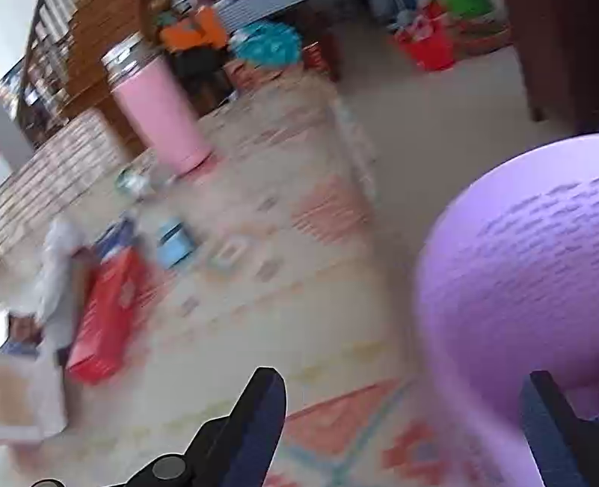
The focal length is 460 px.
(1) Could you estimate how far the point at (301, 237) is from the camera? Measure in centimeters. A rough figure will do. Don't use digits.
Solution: thirty-three centimetres
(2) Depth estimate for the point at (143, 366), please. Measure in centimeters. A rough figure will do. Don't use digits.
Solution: thirty-two centimetres
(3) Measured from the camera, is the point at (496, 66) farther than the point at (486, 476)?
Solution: yes
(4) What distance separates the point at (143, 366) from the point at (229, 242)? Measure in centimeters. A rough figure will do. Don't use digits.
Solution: twelve centimetres
